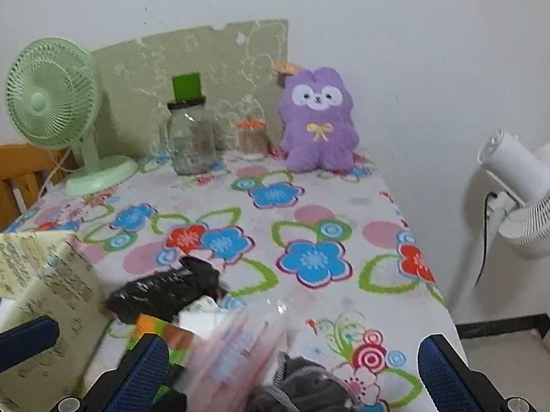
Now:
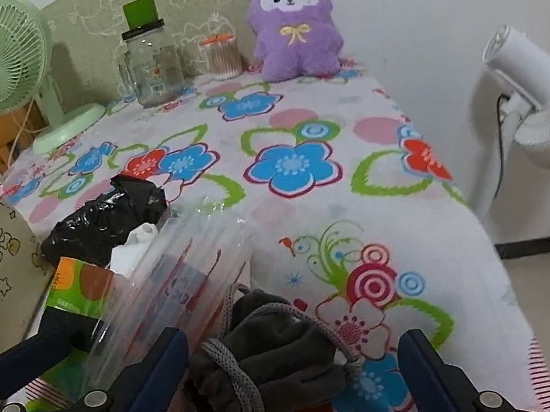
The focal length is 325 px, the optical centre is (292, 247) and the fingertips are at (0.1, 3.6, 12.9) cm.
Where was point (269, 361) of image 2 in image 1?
[309, 400]
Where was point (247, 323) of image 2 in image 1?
[295, 376]
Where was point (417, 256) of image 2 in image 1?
[402, 340]
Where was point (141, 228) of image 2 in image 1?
[204, 300]
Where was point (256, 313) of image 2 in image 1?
[300, 371]
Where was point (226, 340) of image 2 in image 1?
[281, 386]
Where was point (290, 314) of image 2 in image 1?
[322, 373]
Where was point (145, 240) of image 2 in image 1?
[209, 310]
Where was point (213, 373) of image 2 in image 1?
[276, 406]
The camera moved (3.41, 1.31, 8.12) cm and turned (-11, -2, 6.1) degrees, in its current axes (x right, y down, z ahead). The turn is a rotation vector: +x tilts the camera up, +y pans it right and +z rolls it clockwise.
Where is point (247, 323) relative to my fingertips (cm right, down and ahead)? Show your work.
Same point in image 1: (295, 376)
Lens distortion: small
Without the rotation = (295, 376) rotated by (11, 2, -6.1) degrees = (316, 307)
Shift in x = 316 − 247 = 69 px
Pixels from centre = 316 − 292 = 24 px
Depth = (focal length × move right − pixels from centre × move ahead) ÷ shift = (325 × 3.41 − 24 × 8.12) ÷ 69 = (1108.25 − 194.88) ÷ 69 = 913.37 ÷ 69 = 13.2 cm
Right of the camera = (x − centre x) × depth ÷ focal length = (247 − 292) × 13.2 ÷ 325 = -1.8 cm
Down from the camera = (y − centre y) × depth ÷ focal length = (323 − 247) × 13.2 ÷ 325 = 3.1 cm
Offset = (right, down, depth) − fingertips = (-1.8, 3.1, 13.2) − (0.1, 3.6, 12.9) = (-1.9, -0.5, 0.3) cm
Between the fingers? maybe
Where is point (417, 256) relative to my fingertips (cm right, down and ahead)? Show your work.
Same point in image 1: (402, 340)
Lens distortion: small
Without the rotation = (402, 340) rotated by (11, 2, -6.1) degrees = (417, 264)
Shift in y = 264 − 256 = 8 px, too small to triangulate
Depth by eye ≈ 18.3 cm
Right of the camera ≈ 7.4 cm
Down from the camera ≈ 0.5 cm
Offset = (right, down, depth) − fingertips = (7.4, 0.5, 18.3) − (0.1, 3.6, 12.9) = (7.3, -3.1, 5.4) cm
Between the fingers? no
